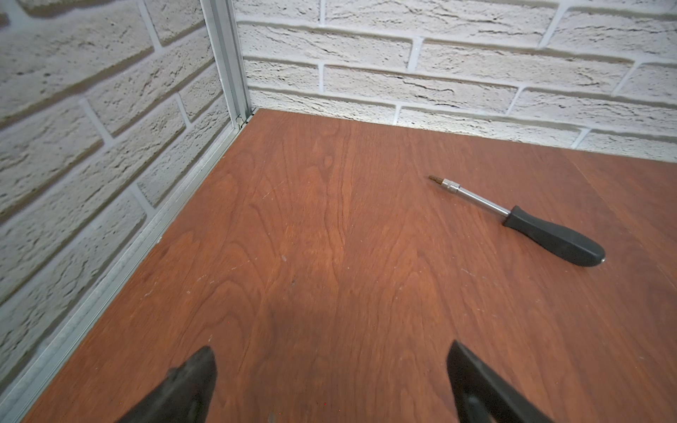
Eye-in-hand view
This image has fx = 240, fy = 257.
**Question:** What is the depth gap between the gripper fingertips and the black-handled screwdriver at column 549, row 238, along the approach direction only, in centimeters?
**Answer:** Projected onto the approach axis, the distance from the fingertips to the black-handled screwdriver at column 549, row 238 comes to 15 cm.

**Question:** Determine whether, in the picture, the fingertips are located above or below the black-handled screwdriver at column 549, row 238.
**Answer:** In the picture, the fingertips are below the black-handled screwdriver at column 549, row 238.

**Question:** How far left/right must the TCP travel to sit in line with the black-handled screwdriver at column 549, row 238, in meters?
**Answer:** Lining my fingers up with the black-handled screwdriver at column 549, row 238 takes a sideways move of 0.23 m right.

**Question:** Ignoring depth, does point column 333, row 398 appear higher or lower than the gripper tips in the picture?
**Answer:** In the picture, point column 333, row 398 appears lower than the gripper tips.

